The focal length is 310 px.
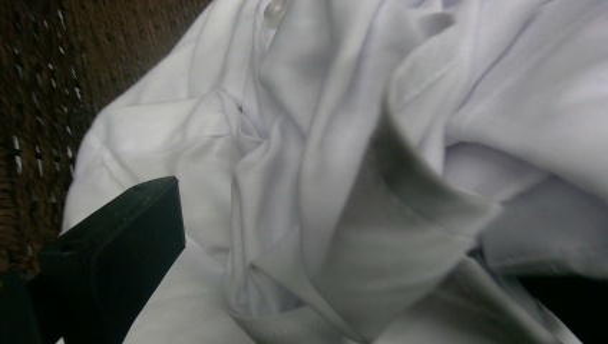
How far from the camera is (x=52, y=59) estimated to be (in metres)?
0.19

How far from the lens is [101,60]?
0.19 m

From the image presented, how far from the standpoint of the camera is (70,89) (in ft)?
0.61

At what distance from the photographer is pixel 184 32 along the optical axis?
192 millimetres

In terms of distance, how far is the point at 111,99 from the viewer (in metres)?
0.19

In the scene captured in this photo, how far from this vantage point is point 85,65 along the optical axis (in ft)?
0.62

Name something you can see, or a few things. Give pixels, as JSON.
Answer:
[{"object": "small button", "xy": [276, 9]}]

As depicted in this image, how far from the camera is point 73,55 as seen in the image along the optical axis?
0.19 meters

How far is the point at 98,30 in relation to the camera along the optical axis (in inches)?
7.58
